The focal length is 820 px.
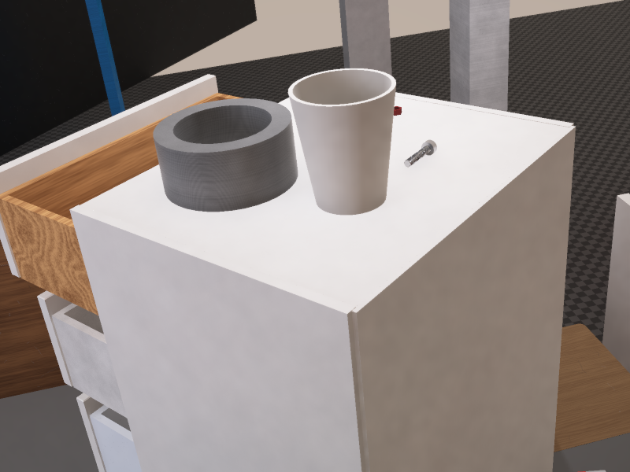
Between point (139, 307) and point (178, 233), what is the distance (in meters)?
0.08

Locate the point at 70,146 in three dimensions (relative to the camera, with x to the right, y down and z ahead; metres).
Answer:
(-0.235, -0.086, 0.791)

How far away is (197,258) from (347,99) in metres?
0.16

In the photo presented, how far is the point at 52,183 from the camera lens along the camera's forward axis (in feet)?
2.54

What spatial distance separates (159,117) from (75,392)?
0.52 m

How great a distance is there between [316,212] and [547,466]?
1.451ft

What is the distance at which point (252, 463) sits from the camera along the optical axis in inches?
24.80

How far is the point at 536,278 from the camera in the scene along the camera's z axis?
0.69 m

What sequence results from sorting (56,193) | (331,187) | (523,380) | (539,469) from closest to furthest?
(331,187), (523,380), (56,193), (539,469)

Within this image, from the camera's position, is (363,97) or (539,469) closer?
(363,97)

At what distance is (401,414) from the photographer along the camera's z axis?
0.56 metres

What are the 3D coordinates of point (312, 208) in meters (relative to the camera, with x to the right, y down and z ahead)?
(-0.002, -0.020, 0.597)

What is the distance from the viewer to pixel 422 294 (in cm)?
53.9

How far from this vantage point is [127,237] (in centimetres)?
59.7

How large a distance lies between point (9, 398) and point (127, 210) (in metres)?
0.71

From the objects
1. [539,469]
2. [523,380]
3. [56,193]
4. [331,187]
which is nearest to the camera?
[331,187]

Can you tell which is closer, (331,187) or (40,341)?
(331,187)

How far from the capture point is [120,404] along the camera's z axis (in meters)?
0.77

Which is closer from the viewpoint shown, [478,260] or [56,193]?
[478,260]

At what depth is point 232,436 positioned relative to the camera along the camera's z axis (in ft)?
2.07

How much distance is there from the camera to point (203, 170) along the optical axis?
0.59 m

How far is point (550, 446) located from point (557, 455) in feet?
0.59

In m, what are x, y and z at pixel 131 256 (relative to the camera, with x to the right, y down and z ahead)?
(-0.135, 0.015, 0.605)
